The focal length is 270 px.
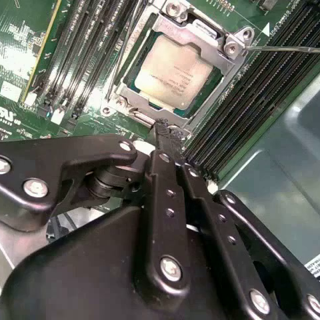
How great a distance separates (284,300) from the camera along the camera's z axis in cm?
8.7

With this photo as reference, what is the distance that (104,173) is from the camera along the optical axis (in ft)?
0.347

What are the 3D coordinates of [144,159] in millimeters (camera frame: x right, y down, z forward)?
(-7, 0, 123)

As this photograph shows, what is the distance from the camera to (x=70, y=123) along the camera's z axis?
0.200 metres

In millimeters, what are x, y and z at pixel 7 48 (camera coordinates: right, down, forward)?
(-101, -74, 167)

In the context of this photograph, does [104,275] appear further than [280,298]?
No

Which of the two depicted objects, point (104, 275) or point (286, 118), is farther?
point (286, 118)

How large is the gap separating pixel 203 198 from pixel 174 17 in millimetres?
118

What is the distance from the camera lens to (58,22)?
0.519 ft

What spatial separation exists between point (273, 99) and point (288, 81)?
0.016m

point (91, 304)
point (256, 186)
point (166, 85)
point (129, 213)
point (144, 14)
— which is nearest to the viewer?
point (91, 304)

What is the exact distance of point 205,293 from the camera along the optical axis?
71 millimetres

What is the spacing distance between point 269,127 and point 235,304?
0.572 feet

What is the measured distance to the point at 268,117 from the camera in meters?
0.209

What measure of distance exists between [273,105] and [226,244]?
0.504 feet

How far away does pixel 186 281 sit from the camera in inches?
2.43

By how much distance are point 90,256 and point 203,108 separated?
0.159 metres

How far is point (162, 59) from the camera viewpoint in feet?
0.570

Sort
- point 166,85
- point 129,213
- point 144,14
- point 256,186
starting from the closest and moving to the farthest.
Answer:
1. point 129,213
2. point 144,14
3. point 166,85
4. point 256,186

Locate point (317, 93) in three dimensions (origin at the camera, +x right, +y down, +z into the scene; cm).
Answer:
(11.0, -4.7, 19.3)

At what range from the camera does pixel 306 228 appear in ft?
0.516

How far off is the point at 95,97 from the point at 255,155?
0.442 ft

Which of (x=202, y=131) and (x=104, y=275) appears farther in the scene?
(x=202, y=131)
